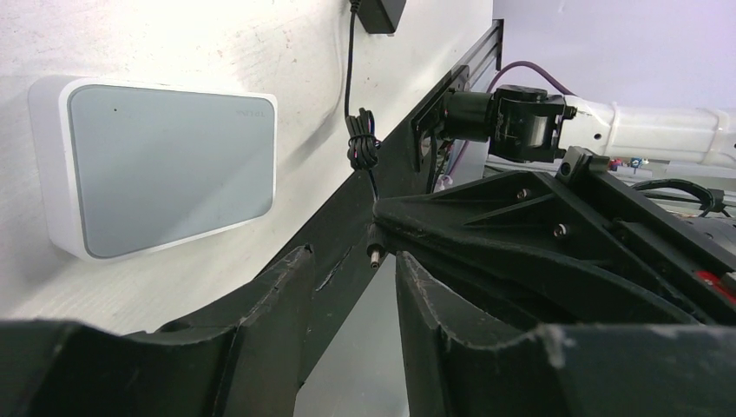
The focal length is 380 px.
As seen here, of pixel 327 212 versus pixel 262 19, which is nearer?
pixel 262 19

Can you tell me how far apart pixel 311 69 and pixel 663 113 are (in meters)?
0.36

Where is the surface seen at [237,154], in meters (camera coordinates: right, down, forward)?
(-0.064, -0.030, 0.188)

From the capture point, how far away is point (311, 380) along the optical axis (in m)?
0.34

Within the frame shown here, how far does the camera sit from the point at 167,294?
0.642 feet

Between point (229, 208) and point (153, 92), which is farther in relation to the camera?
point (229, 208)

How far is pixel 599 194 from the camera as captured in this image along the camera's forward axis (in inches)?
6.35

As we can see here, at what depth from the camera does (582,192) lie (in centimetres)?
16.9

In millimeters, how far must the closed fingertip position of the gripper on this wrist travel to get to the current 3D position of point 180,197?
81

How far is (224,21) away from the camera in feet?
0.63

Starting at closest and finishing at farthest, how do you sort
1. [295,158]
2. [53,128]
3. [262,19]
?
1. [53,128]
2. [262,19]
3. [295,158]

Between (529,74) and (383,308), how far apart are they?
524 millimetres

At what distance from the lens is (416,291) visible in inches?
3.84

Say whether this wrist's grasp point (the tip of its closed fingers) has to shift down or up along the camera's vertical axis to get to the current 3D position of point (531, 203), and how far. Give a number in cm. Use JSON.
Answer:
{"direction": "up", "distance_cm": 2.1}

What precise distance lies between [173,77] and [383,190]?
0.815ft

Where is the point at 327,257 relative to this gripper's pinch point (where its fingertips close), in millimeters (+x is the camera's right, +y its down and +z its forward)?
(-28, 21, 176)

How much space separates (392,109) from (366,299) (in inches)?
7.98

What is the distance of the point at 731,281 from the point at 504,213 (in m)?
0.07

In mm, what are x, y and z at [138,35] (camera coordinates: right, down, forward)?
(-96, -75, 157)

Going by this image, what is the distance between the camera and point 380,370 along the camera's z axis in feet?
1.31

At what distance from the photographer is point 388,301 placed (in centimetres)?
45.5

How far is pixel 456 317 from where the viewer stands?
8.1cm

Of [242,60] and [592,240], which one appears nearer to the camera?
[592,240]

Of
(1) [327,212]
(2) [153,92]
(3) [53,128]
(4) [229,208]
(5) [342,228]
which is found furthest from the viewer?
(5) [342,228]

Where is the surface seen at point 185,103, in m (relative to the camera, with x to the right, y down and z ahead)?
(-0.076, -0.046, 0.158)

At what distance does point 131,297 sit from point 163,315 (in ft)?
0.08

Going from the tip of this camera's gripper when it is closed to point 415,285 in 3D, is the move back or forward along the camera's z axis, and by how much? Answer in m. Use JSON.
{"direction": "back", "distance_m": 0.047}
